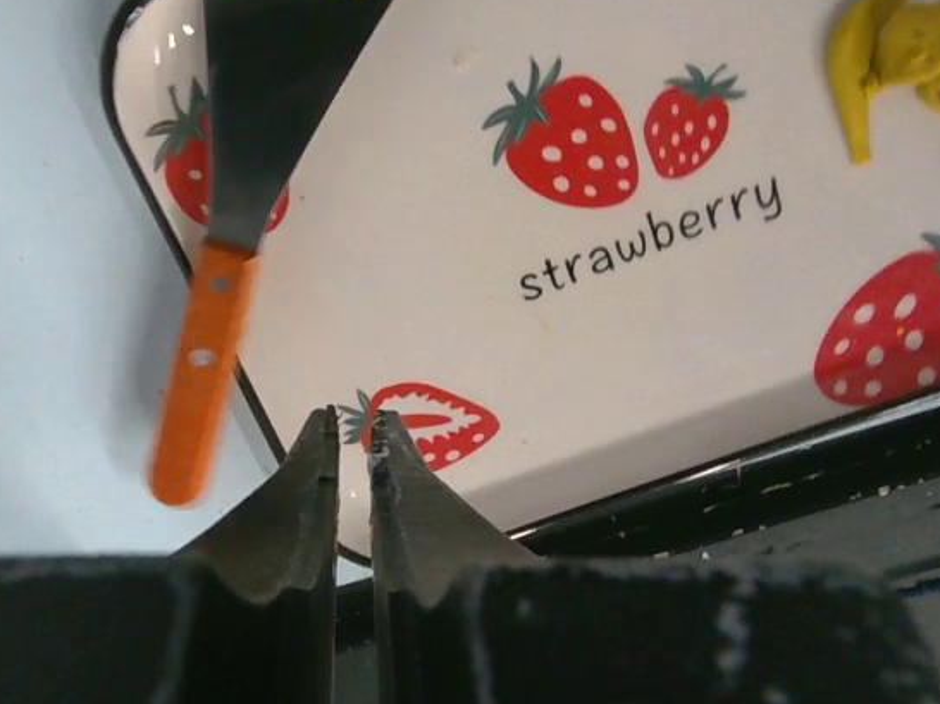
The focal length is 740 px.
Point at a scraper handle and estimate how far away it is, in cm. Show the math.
Position in the image: (205, 364)
Edges: (173, 369), (230, 382)
Apparent size = sqrt((230 - 173)^2 + (382 - 369)^2) = 58 px
True size ≈ 2.4 cm
Distance from the camera = focal length * true size / apparent size = 740 * 2.4 / 58 = 30.6 cm
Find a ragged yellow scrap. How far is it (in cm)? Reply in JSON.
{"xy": [904, 42], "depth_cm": 26.6}
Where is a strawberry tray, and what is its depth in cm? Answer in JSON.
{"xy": [672, 290], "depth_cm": 30.4}
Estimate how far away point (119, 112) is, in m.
0.28
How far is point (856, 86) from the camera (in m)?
0.27
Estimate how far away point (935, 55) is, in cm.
26.7
